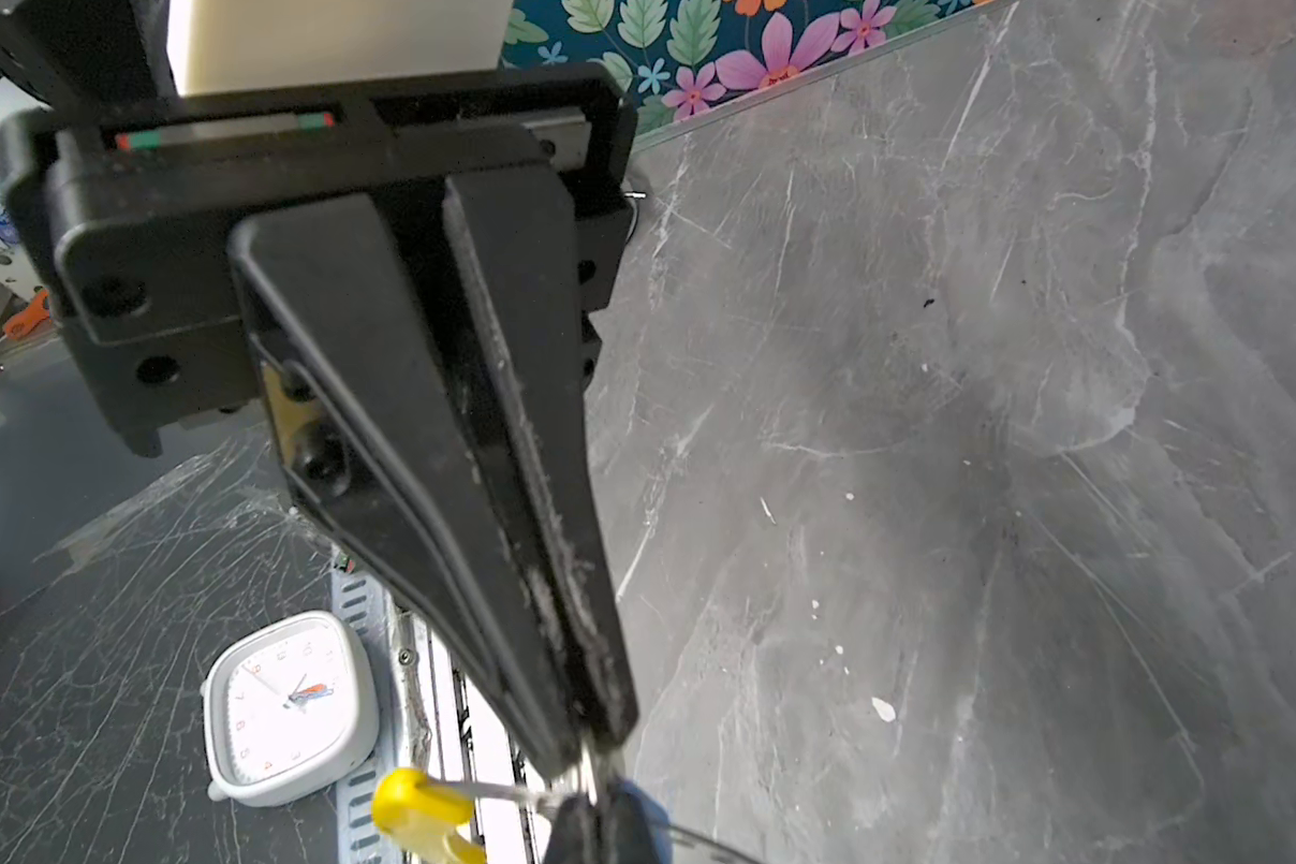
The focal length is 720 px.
[request] Compared with 49 mm, is the square white clock at (285, 688) wider? (yes/no)
[reply] Yes
[request] For the square white clock at (285, 688) to end up horizontally centred in the image, which way sideways does it need to move?
[reply] Right
